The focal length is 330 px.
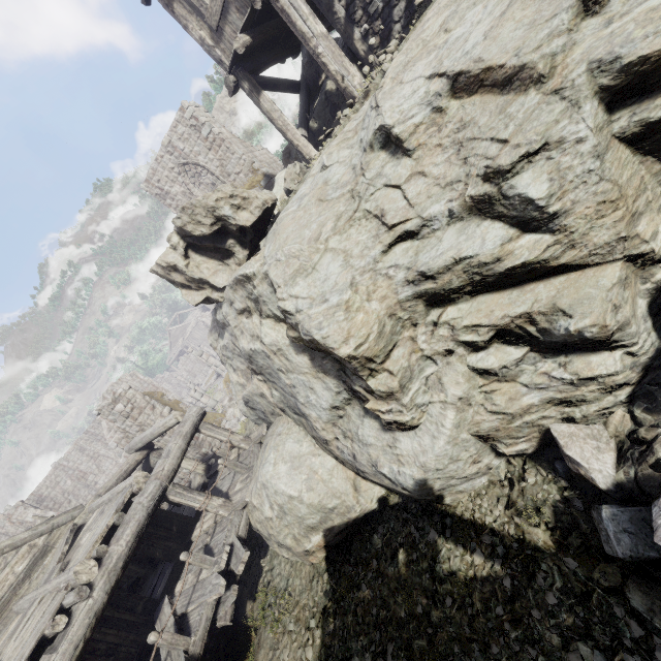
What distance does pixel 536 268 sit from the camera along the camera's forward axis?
13.3ft

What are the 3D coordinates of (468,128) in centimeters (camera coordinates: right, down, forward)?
(174, -255, 417)

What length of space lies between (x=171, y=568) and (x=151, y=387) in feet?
69.8

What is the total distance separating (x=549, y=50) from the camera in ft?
11.6

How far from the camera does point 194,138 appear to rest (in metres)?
19.7

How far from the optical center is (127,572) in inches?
454

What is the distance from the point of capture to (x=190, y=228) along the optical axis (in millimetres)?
7723

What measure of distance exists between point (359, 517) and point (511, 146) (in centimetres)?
725

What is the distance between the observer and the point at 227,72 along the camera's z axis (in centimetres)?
882

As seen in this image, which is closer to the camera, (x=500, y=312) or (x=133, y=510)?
(x=500, y=312)

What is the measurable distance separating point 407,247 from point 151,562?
42.9 feet

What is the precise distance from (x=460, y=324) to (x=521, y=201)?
1.72 metres

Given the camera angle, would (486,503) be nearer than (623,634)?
No

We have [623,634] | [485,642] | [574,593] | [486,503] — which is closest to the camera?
[623,634]

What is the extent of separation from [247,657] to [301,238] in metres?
9.92

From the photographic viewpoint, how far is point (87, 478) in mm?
29406

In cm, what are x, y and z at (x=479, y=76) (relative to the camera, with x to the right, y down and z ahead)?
(182, -310, 404)

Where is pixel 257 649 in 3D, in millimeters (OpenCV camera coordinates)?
(-1781, 7795, 8086)

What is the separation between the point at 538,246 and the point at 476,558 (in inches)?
186

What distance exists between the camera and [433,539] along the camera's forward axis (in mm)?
5930

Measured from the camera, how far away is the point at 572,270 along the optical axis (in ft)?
13.5

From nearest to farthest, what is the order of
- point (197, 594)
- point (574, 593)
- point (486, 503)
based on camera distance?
point (574, 593) < point (486, 503) < point (197, 594)

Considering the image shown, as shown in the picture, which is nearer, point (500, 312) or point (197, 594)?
point (500, 312)
